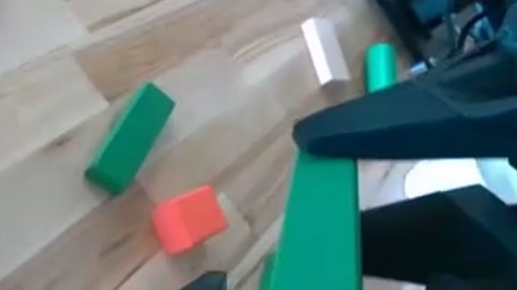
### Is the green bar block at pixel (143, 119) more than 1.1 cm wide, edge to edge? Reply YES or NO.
YES.

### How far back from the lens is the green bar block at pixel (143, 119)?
328 mm.

